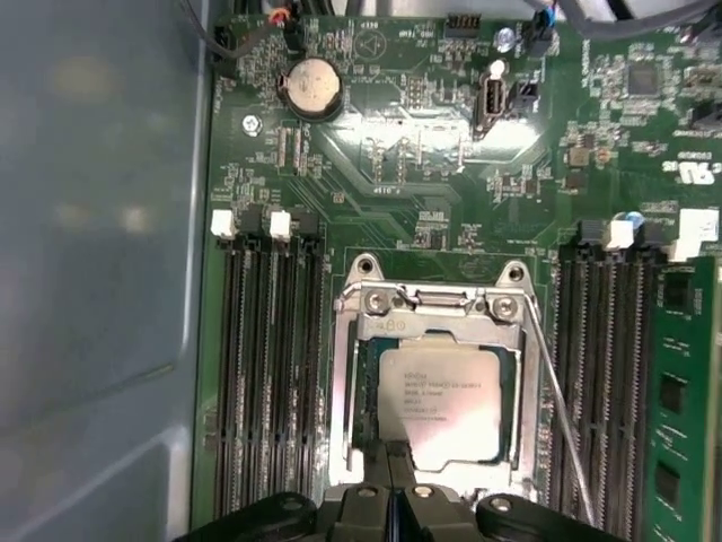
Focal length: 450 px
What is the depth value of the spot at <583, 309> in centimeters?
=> 16.1 centimeters
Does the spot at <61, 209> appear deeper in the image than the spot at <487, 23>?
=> No
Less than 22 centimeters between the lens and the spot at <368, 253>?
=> Yes
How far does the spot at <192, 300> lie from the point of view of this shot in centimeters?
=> 16.7 centimeters
